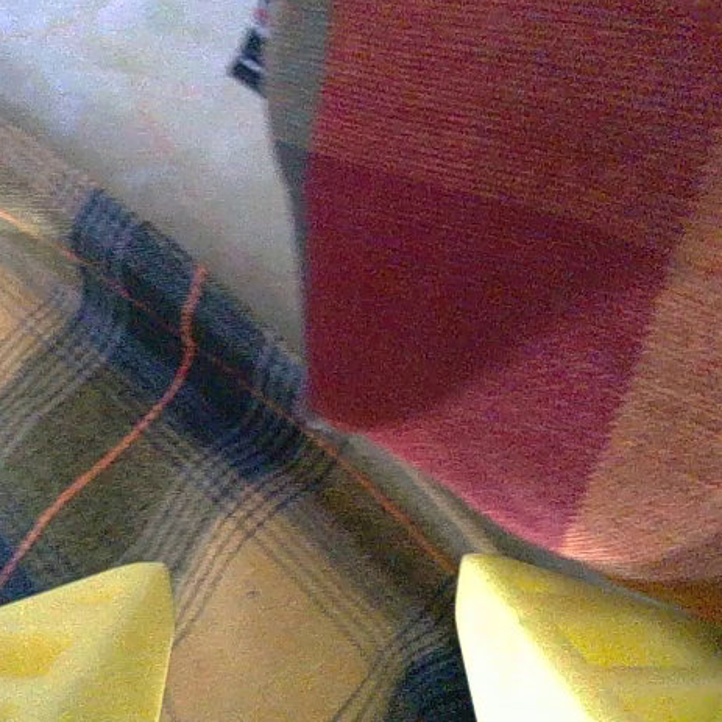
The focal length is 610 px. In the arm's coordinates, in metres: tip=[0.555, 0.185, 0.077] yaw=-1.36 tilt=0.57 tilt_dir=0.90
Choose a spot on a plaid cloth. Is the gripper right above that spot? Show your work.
Plaid cloth: at (44, 406)
Going straight down, the gripper lands at: (396, 505)
Offset right in the picture ≈ -0.108 m
Offset up in the picture ≈ 0.021 m
Picture right, in the arm's axes = (cos(yaw), sin(yaw)) = (cos(-1.36), sin(-1.36)) = (0.209, -0.978)
Picture up, in the arm's axes = (-sin(yaw), cos(yaw)) = (0.978, 0.209)
Move = offset right × picture right + offset up × picture up = -0.108 × (0.209, -0.978) + 0.021 × (0.978, 0.209) = (-0.002, 0.110) m
Goal = tip + move = (0.555, 0.185) + (-0.002, 0.110) = (0.553, 0.295) m
Length of the move = √((-0.002)² + 0.110²) = 0.110 m
Lined up (within 0.02 m)? 0.110 ≥ 0.02, so no
